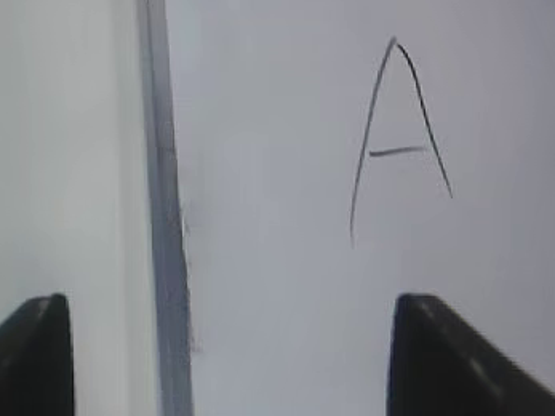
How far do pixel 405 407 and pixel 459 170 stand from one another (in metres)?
0.37

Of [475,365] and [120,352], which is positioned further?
[120,352]

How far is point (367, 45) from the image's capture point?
49.1 centimetres

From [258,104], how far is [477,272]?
6.23 inches

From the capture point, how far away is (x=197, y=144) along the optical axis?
1.516 feet

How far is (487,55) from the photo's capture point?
1.632 ft

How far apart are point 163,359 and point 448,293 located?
0.16 metres

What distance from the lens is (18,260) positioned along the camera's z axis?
1.439ft

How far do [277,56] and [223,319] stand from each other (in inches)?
6.45

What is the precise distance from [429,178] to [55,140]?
0.731ft

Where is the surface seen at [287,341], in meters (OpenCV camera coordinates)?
(0.005, 0.072, 0.438)

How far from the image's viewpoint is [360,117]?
1.568 feet

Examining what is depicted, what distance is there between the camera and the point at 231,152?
46.3 cm

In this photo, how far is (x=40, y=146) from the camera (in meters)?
0.46

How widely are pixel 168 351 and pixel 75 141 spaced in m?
0.14

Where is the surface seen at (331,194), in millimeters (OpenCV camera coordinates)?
(32, -8, 463)

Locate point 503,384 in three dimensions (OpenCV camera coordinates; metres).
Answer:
(0.026, 0.020, 0.095)

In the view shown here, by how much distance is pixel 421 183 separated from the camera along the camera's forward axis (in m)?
0.47

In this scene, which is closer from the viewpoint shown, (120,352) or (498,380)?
(498,380)

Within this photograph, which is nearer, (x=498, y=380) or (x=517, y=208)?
(x=498, y=380)

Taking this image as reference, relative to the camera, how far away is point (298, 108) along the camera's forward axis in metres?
0.47
